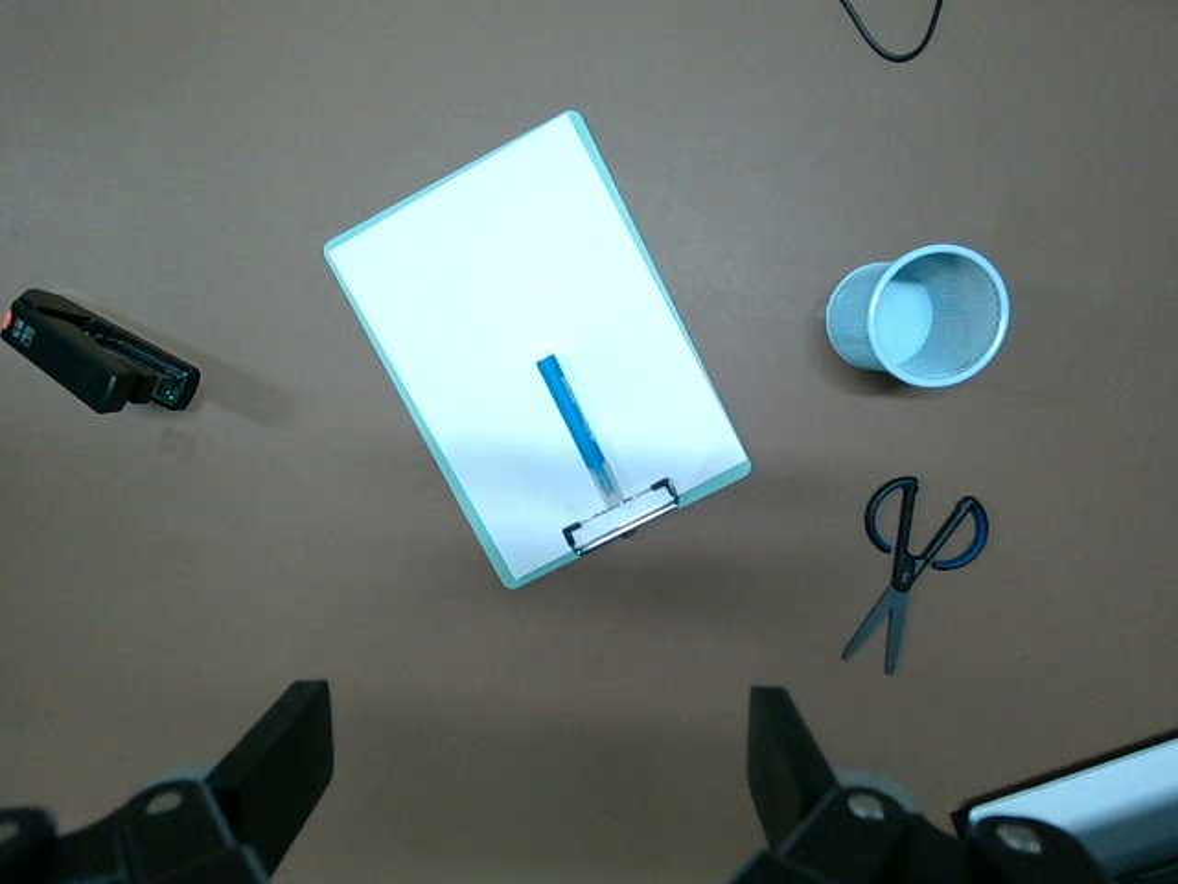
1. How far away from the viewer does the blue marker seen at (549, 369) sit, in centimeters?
Around 54.4 centimeters
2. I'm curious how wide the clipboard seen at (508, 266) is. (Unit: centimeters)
Around 22.0 centimeters
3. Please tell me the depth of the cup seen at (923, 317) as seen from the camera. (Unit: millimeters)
Around 537 millimeters
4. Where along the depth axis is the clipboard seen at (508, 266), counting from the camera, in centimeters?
Around 54.7 centimeters
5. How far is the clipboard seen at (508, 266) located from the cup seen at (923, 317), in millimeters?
Around 317 millimeters
